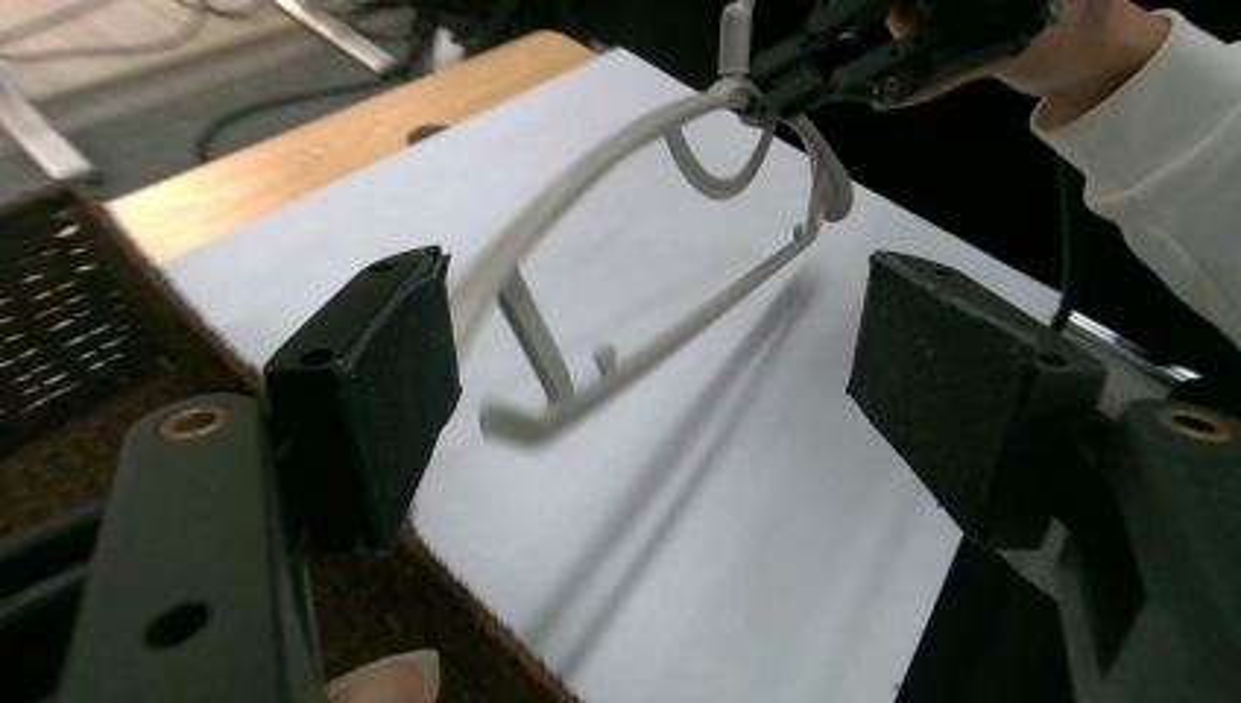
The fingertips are 257 mm off the tabletop.
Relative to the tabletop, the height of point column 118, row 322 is 37 mm.
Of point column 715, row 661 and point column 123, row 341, point column 715, row 661 is lower.
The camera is 337 mm above the tabletop.
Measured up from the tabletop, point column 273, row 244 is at 0 mm.
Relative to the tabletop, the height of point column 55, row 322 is 51 mm.
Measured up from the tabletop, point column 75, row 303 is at 59 mm.
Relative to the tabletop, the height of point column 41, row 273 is 80 mm.
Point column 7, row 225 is 107 mm above the tabletop.
